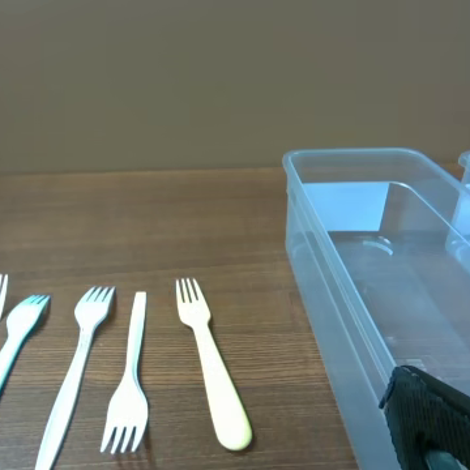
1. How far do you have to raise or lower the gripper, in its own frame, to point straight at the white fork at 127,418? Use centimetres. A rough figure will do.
down 16 cm
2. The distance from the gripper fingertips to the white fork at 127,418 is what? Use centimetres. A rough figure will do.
20 cm
